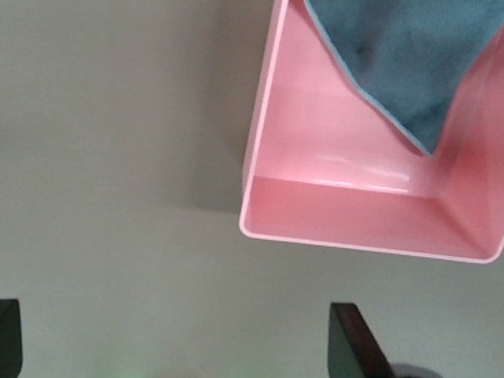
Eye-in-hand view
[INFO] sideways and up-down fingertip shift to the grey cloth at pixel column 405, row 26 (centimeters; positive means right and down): (19.0, -11.2)
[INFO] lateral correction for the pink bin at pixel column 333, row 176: right
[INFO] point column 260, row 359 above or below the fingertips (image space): below
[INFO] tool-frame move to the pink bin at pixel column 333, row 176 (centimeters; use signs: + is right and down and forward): (14.0, 4.1, 38.7)
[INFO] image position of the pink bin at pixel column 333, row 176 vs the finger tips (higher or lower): higher
